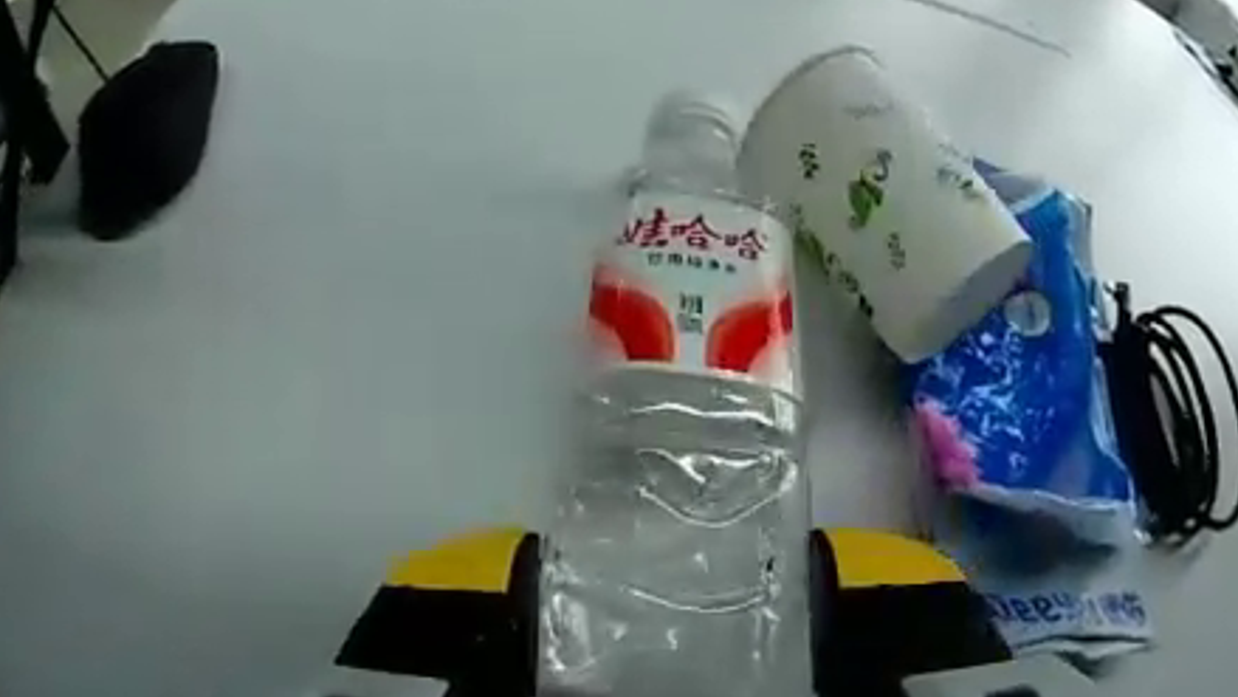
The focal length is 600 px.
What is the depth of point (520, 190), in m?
0.203
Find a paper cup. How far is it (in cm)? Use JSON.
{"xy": [886, 201], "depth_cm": 16.3}
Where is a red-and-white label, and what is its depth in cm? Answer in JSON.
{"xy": [692, 294], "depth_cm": 12.3}
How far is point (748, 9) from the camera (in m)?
0.325
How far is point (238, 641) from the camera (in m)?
0.097
